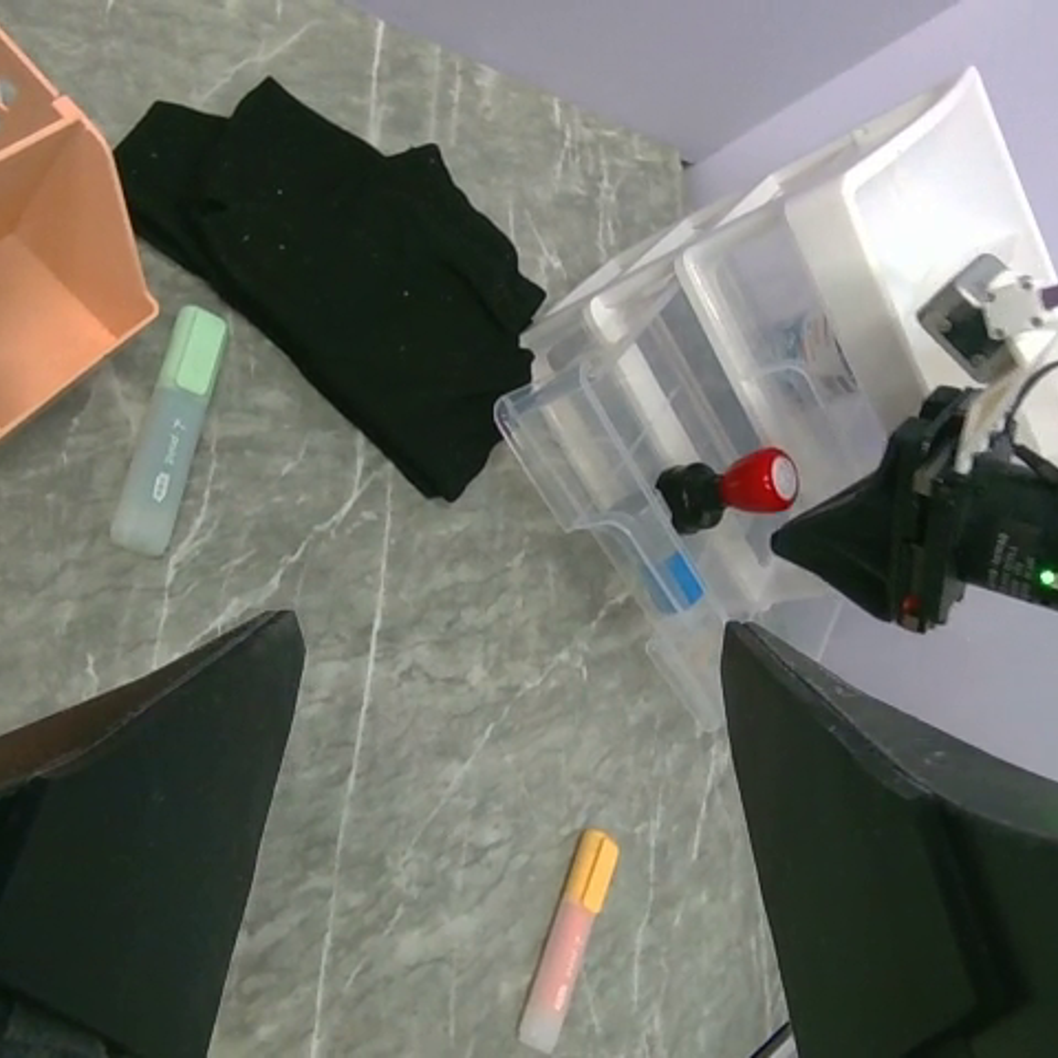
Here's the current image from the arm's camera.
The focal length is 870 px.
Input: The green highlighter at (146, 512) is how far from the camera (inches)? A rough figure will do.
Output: 14 in.
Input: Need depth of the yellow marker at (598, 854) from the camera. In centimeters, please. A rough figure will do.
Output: 50 cm.
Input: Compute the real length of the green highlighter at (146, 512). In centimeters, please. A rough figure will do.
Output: 11 cm.
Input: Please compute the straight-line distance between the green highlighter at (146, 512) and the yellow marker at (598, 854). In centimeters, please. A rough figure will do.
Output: 31 cm.
